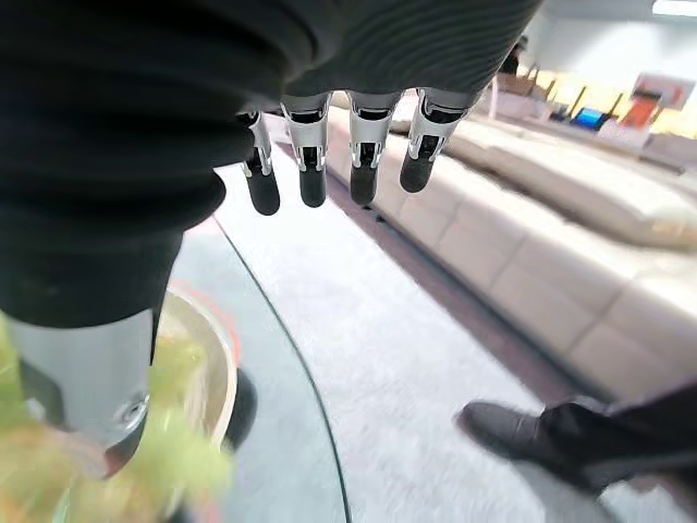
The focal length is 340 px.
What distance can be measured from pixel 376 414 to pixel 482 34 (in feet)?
2.190

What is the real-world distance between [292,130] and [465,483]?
67.3cm

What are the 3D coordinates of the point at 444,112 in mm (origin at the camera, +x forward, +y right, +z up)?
(132, 42, 64)

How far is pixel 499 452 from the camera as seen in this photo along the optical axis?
672 millimetres

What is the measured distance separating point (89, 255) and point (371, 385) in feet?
2.297

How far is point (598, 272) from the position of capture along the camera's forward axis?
88.1 centimetres

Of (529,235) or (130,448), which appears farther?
(529,235)

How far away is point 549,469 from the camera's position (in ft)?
2.207

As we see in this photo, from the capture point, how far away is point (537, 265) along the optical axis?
101.9 cm

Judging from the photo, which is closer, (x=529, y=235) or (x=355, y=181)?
(x=355, y=181)

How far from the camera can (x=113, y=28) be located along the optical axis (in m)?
0.042

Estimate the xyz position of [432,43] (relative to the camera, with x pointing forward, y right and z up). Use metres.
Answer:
(0.071, 0.020, 0.049)

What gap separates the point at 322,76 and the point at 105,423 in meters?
0.106

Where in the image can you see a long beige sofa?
[566, 218]

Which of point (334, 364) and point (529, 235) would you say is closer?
point (334, 364)

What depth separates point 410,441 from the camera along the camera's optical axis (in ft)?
2.088

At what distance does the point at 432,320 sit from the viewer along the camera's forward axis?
96.8cm

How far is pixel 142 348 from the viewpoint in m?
0.089
